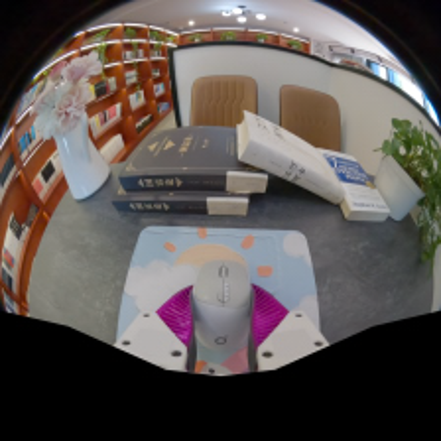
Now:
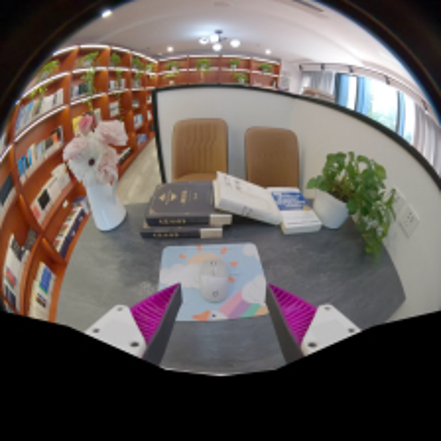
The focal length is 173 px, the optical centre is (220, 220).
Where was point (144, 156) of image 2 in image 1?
[166, 123]
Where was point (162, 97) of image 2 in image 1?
[180, 55]
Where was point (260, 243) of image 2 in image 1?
[312, 233]
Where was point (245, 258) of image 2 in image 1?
[286, 261]
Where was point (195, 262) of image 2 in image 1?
[192, 262]
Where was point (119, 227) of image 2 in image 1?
[95, 194]
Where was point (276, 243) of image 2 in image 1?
[336, 235]
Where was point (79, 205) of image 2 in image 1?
hidden
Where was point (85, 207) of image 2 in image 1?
hidden
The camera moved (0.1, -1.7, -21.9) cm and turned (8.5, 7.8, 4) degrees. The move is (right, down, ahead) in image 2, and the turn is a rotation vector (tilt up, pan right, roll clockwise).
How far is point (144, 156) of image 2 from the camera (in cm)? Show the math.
In image 1: (166, 123)
Lens distortion: too large to triangulate
Depth by eye ≈ 309.8 cm
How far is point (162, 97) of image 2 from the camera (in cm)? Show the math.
In image 1: (180, 55)
Lens distortion: too large to triangulate
Depth by eye ≈ 101.8 cm
